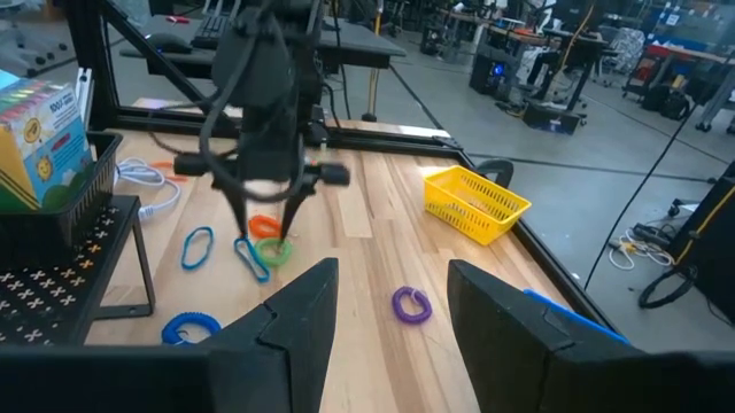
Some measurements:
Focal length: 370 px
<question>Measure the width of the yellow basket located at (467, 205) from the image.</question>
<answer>Roughly 15.5 cm.</answer>
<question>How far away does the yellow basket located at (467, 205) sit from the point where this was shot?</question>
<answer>Depth: 57.1 cm.</answer>
